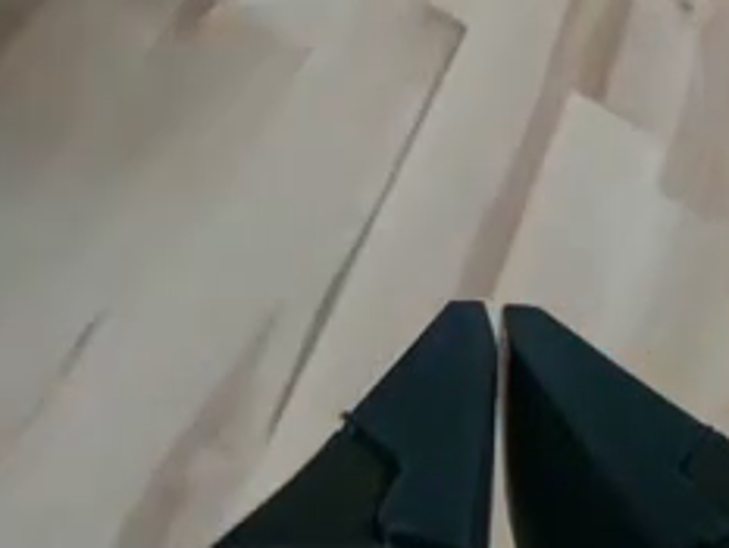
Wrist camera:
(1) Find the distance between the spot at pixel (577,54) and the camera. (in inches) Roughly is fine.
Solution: 15 inches
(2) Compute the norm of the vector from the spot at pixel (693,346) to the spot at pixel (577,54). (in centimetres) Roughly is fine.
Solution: 11 centimetres
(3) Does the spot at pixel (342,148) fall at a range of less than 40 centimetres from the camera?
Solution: yes
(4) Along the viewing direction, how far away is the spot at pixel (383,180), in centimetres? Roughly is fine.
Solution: 32 centimetres
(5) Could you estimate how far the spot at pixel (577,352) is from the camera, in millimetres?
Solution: 92 millimetres
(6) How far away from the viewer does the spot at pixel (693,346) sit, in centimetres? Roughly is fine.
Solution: 34 centimetres
